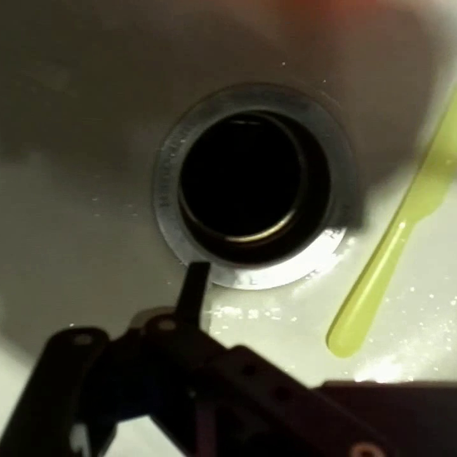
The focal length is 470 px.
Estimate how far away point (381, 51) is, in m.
0.244
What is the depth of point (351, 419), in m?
0.075
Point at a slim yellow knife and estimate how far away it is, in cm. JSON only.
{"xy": [423, 198], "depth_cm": 27.2}
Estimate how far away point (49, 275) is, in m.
0.235
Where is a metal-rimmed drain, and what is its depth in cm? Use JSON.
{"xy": [257, 173], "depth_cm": 25.4}
